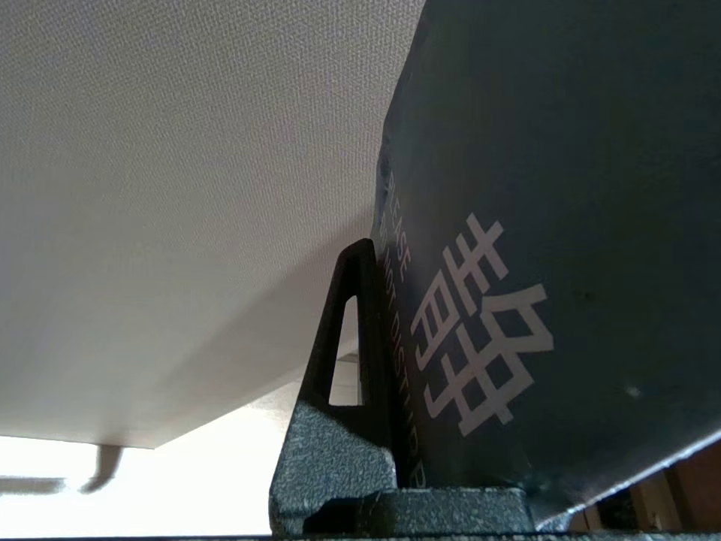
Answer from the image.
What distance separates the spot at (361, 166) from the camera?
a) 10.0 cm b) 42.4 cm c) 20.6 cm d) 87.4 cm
c) 20.6 cm

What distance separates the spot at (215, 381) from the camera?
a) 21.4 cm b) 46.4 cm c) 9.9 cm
b) 46.4 cm

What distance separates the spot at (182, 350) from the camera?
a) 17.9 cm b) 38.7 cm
b) 38.7 cm

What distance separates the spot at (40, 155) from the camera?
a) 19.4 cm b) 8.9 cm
a) 19.4 cm

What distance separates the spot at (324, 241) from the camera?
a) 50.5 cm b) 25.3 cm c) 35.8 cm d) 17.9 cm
b) 25.3 cm

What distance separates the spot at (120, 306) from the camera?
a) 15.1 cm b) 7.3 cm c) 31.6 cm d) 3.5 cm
c) 31.6 cm

